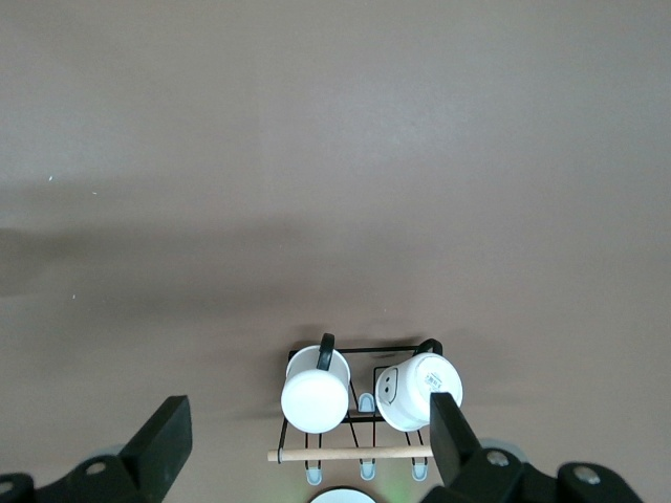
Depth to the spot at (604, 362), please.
67.1 centimeters.
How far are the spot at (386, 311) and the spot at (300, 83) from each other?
36.8 centimeters.
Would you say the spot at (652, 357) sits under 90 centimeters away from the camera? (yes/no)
Yes.
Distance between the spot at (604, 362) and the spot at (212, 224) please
67.7 centimeters.
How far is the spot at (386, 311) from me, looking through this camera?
65.1 centimeters.
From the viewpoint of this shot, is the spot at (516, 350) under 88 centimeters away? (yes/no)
Yes.
